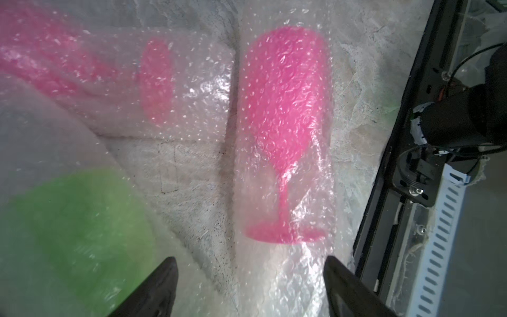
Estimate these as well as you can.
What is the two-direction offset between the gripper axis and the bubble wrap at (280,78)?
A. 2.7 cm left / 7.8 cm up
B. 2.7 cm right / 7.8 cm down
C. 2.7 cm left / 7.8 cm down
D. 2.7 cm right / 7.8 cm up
D

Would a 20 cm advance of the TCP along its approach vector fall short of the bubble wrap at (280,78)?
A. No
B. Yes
A

